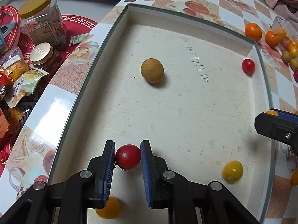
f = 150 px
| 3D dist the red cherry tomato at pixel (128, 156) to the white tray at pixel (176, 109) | 77 mm |
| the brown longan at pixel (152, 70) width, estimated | 24 mm |
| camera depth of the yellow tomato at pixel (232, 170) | 113 mm |
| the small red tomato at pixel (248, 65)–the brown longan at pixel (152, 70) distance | 150 mm |
